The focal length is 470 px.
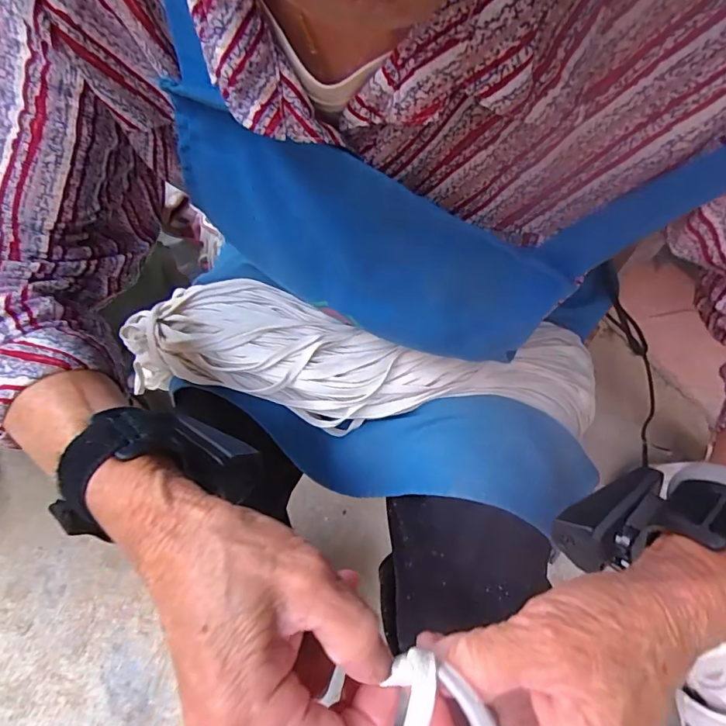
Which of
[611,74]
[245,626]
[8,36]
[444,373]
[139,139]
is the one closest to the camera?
[245,626]

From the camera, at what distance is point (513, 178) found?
22.9 centimetres

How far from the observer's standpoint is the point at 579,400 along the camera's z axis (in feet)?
1.366

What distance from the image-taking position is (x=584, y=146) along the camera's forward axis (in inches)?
8.28

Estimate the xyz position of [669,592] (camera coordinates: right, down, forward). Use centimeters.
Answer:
(11.9, 8.9, 18.3)

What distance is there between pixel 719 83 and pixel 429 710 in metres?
0.247

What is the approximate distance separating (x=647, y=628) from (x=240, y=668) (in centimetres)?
14.7

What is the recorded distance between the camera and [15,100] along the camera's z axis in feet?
0.741

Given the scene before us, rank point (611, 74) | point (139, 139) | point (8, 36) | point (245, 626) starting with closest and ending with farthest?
point (245, 626), point (611, 74), point (8, 36), point (139, 139)

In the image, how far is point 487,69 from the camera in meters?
0.169

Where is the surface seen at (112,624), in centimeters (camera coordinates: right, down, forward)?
(-38.7, 40.4, 72.9)

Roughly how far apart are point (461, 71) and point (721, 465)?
216 millimetres

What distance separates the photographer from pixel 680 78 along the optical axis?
0.178 m

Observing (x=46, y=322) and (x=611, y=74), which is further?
(x=46, y=322)

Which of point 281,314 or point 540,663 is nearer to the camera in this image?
point 540,663

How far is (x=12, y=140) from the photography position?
23.2 cm

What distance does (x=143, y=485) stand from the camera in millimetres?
197

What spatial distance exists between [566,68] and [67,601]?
93.1cm

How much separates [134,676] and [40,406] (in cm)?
67.5

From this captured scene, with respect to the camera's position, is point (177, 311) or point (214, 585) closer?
point (214, 585)

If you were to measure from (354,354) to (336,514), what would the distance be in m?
0.462

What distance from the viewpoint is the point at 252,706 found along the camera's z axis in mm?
154

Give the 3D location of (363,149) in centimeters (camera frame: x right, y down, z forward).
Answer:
(0.0, -10.7, 23.6)
